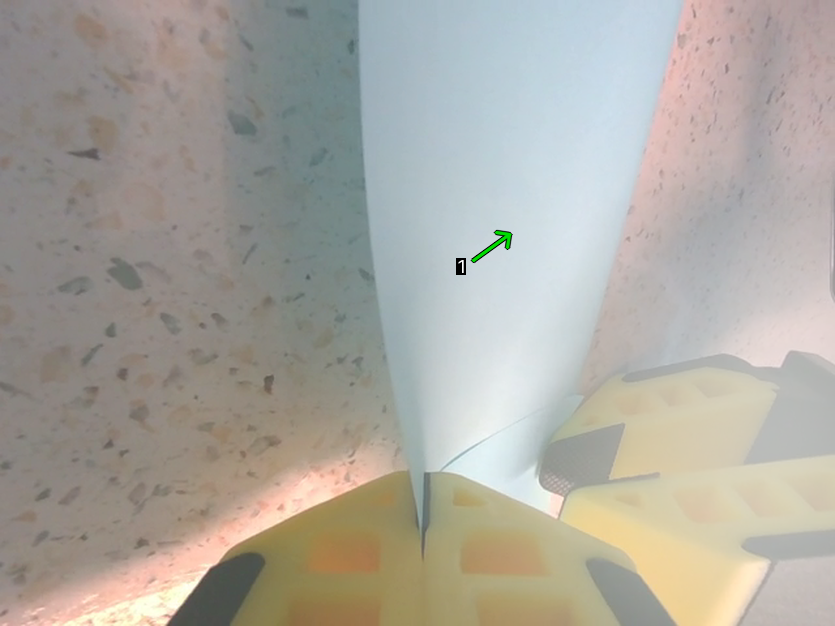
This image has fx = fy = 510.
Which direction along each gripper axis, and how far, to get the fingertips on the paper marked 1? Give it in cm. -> right by 1.8 cm / up by 3.8 cm / forward by 3.8 cm
